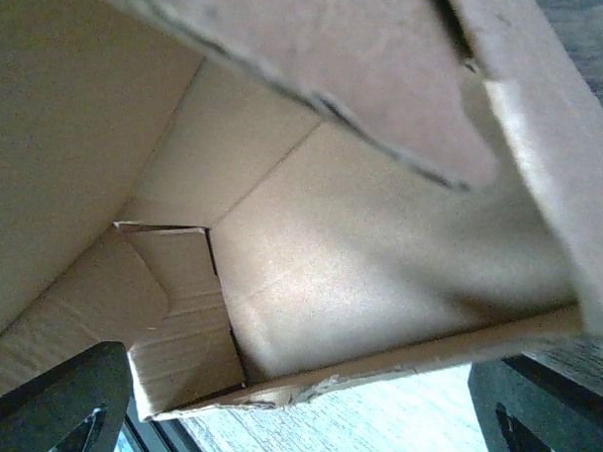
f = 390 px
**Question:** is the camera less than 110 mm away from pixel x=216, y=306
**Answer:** no

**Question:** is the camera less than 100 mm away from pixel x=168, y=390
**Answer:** no

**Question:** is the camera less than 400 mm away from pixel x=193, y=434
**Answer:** yes

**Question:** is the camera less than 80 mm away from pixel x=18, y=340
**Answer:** no

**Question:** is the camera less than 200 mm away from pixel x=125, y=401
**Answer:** yes

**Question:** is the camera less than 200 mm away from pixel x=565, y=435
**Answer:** yes

